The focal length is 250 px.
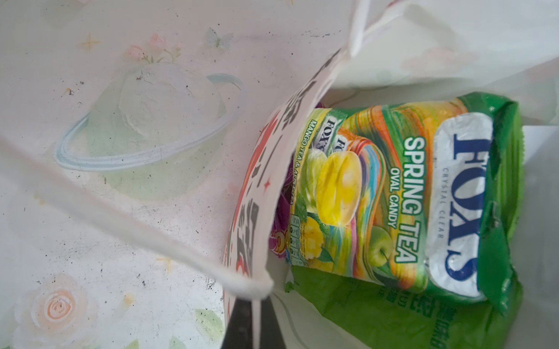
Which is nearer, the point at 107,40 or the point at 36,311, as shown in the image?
the point at 36,311

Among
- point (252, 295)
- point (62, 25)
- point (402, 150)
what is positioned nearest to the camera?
point (252, 295)

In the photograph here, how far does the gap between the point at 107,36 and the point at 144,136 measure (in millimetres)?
166

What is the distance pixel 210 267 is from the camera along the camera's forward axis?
31.6 centimetres

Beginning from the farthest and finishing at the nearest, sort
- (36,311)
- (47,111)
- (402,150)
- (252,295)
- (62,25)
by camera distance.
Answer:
1. (62,25)
2. (47,111)
3. (36,311)
4. (402,150)
5. (252,295)

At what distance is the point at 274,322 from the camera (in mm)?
78

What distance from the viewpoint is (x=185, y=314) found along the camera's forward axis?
1.012 feet

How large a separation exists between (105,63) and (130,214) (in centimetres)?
21.6

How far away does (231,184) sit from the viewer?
0.343 meters

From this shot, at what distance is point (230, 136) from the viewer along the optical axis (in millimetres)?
354

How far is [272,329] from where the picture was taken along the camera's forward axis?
75 mm

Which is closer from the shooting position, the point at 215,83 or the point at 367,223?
the point at 367,223

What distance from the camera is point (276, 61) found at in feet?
1.266

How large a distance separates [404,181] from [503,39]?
0.261 feet

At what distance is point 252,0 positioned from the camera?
15.69 inches

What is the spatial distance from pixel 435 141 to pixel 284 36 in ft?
1.043

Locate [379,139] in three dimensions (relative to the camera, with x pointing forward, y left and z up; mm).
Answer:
(168, -64, 22)

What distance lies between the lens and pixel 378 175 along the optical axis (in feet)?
0.549

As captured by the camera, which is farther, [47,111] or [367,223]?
[47,111]

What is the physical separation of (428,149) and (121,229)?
1.129 feet

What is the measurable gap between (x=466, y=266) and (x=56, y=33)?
1.786ft

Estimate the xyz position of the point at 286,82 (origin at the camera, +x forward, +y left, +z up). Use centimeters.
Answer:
(38.3, -0.9, 13.5)

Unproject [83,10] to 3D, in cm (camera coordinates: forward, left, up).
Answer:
(35.0, 30.9, 24.1)
